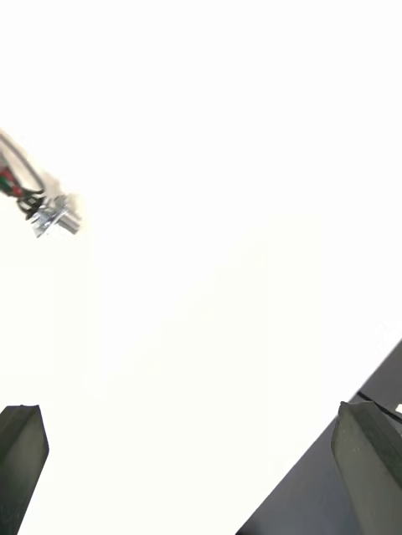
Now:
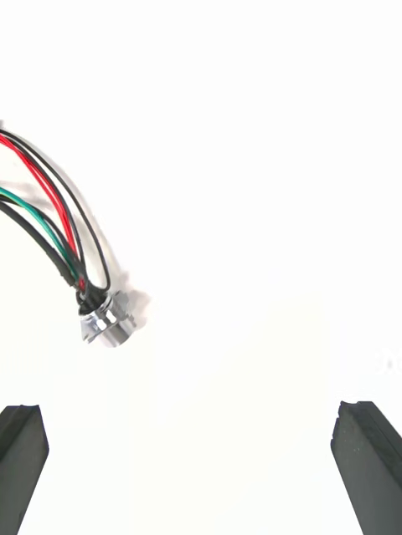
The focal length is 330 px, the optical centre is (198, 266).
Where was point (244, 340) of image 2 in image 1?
[179, 210]
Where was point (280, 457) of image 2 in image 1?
[239, 300]
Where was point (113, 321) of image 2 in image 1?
[55, 217]
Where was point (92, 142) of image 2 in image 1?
out of view
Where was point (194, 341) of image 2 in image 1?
[137, 223]
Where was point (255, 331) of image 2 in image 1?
[184, 200]
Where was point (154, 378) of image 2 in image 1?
[114, 264]
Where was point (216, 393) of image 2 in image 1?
[170, 262]
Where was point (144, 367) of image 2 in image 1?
[102, 257]
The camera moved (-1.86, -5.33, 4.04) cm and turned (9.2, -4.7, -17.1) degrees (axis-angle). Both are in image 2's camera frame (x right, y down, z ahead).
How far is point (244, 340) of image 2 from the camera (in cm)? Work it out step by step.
Same point in image 1: (179, 210)
Lens distortion: small
Without the rotation = (179, 210) rotated by (-9.2, 4.7, 17.1) degrees = (215, 264)
Disparity in y = 264 − 340 = -76 px
Pixels from centre = 264 − 266 = -2 px
Depth = (focal length × move down − pixels from centre × move ahead) ÷ disparity = (330 × (-5.33) − (-2) × 4.04) ÷ (-76) = (-1758.9 − (-8.08)) ÷ (-76) = -1750.82 ÷ (-76) = 23.0 cm
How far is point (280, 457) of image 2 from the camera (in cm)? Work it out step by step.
Same point in image 1: (239, 300)
Lens distortion: small
Without the rotation = (239, 300) rotated by (-9.2, 4.7, 17.1) degrees = (248, 370)
Disparity in y = 370 − 457 = -87 px
Pixels from centre = 370 − 266 = 104 px
Depth = (focal length × move down − pixels from centre × move ahead) ÷ disparity = (330 × (-5.33) − 104 × 4.04) ÷ (-87) = (-1758.9 − 420.16) ÷ (-87) = -2179.06 ÷ (-87) = 25.0 cm
